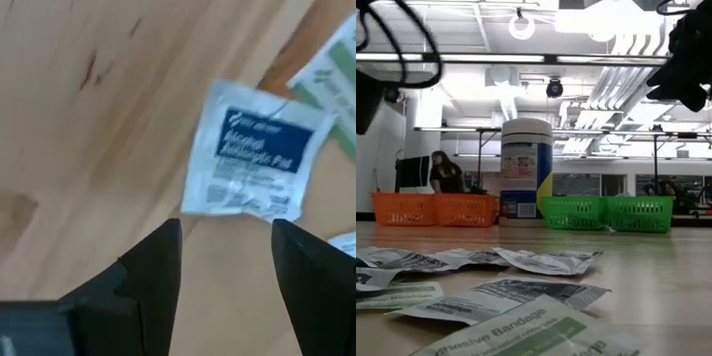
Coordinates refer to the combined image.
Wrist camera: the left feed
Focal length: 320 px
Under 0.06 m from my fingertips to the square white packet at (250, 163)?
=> yes
